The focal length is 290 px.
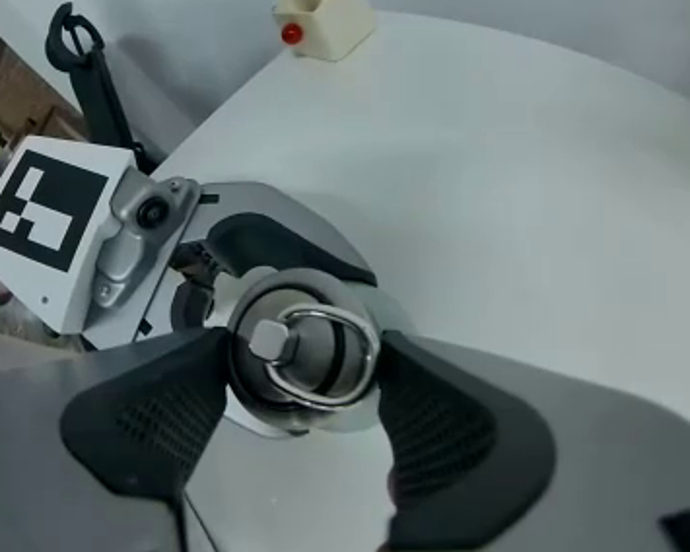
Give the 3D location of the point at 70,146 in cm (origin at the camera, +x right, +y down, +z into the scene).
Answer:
(-14.5, -5.9, 10.6)

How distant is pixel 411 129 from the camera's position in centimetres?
27.3

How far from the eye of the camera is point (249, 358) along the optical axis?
101 mm

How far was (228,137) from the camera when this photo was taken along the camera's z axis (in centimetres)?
36.4

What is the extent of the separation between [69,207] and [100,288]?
0.144 feet

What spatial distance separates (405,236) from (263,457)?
21.7 cm

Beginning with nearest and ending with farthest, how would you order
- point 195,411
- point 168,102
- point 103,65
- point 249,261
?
point 195,411
point 249,261
point 103,65
point 168,102

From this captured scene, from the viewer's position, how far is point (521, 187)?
223mm

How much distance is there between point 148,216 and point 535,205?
0.27 meters

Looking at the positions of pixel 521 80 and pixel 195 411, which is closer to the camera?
pixel 195 411

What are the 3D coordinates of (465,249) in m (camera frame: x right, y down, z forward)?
(0.095, -0.018, 0.228)

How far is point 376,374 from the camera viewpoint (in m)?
0.11

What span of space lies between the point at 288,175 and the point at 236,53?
66.2 cm

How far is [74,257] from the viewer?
0.10m

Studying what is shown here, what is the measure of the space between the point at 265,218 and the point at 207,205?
0.04 meters

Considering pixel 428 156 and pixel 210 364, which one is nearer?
pixel 210 364

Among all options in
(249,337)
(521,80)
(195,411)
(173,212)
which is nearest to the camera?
(195,411)

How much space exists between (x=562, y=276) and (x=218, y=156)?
0.41m

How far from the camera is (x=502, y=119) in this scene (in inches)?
9.53

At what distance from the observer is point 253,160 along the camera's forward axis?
331 mm

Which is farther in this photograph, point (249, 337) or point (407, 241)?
point (407, 241)

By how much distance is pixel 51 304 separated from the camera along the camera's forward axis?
0.10 metres

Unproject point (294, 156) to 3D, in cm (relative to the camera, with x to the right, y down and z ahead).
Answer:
(-5.7, -13.5, 31.2)
